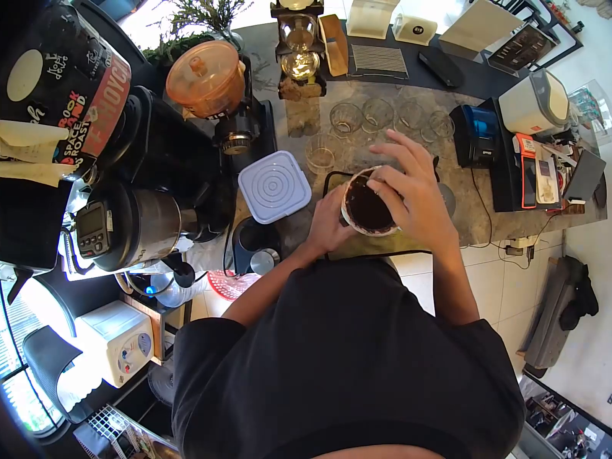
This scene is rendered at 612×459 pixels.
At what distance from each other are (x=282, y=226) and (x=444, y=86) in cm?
65.6

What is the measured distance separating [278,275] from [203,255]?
0.833 ft

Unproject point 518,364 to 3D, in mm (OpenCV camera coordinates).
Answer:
(2467, 1627, 1551)

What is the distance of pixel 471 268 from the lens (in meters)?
1.516

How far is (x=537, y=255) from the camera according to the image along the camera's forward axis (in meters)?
1.440

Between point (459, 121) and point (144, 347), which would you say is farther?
point (144, 347)

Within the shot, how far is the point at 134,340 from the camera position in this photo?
92.8 centimetres

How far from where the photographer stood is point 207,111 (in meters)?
0.273

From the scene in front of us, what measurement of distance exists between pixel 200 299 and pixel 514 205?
180.1cm

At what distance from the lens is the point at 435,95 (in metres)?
0.556

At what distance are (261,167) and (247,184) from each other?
3.8 centimetres

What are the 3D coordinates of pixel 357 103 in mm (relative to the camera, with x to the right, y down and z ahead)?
(132, -340, 560)

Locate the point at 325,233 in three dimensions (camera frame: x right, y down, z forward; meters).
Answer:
(0.039, 0.008, 0.481)

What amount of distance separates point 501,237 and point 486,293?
1425mm

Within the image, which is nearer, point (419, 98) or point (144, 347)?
point (419, 98)

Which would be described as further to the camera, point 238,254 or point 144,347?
point 144,347

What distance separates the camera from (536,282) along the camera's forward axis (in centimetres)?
145.1

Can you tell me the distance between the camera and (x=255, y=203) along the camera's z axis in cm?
39.3

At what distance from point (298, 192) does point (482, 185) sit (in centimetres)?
57.5

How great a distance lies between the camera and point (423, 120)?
0.549 metres

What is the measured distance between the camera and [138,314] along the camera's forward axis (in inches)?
40.28
